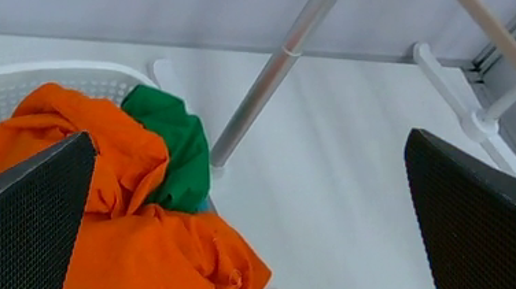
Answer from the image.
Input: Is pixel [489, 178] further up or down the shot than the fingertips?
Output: down
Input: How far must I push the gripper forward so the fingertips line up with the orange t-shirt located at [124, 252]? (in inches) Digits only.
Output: 3.7
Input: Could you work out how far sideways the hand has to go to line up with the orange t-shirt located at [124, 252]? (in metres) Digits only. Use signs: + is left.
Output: 0.107
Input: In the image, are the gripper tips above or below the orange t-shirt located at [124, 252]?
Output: above
